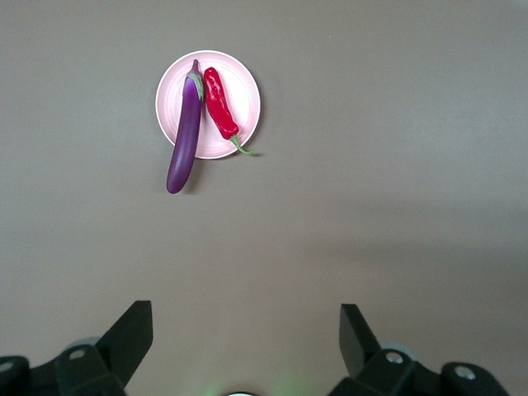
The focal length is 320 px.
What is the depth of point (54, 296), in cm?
69.2
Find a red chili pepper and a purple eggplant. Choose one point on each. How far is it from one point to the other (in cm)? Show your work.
Red chili pepper: pixel (215, 96), depth ≈ 59.1 cm
Purple eggplant: pixel (186, 143), depth ≈ 57.5 cm
Gap across the image ≈ 10.3 cm
Depth gap = 59.1 − 57.5 = 1.6 cm
Total distance = √(gap across the image² + depth gap²) = √(10.3² + 1.6²) = 10.4 cm
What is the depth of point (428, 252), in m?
0.641
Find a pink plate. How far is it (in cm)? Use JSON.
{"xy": [241, 88], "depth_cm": 61.3}
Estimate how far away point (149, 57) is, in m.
0.618
